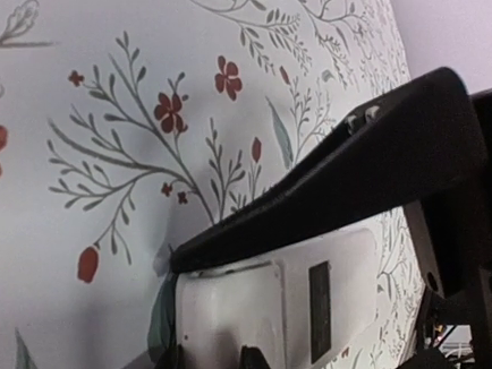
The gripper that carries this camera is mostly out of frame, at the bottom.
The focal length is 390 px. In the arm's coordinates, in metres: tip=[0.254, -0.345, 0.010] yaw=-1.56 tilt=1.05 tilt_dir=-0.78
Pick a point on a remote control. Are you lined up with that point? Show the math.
Remote control: pixel (242, 336)
Where the gripper would land if it went straight down: (212, 366)
Offset right in the picture ≈ 0.007 m
Offset up in the picture ≈ 0.008 m
Picture right, in the arm's axes = (cos(yaw), sin(yaw)) = (cos(-1.56), sin(-1.56)) = (0.011, -1.000)
Picture up, in the arm's axes = (-sin(yaw), cos(yaw)) = (1.000, 0.011)
Move = offset right · picture right + offset up · picture up = 0.007 · (0.011, -1.000) + 0.008 · (1.000, 0.011) = (0.008, -0.007) m
Goal = tip + move = (0.254, -0.345) + (0.008, -0.007) = (0.262, -0.352) m
Distance to move = √(0.008² + (-0.007)²) = 0.011 m
Lined up (within 0.02 m)? 0.011 < 0.02, so yes
